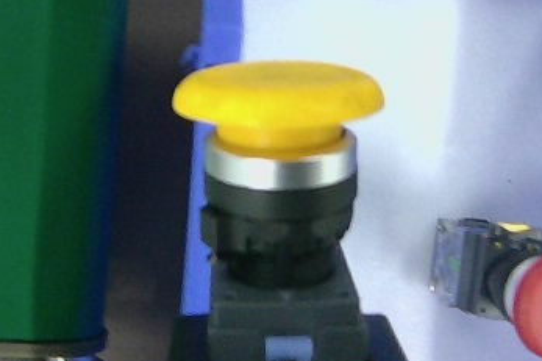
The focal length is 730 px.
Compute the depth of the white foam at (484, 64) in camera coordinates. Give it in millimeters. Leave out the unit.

325

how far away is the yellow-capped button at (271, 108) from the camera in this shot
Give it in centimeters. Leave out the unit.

13.3

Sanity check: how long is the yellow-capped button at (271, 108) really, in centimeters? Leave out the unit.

4.0

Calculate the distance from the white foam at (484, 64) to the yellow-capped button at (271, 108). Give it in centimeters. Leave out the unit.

22.1

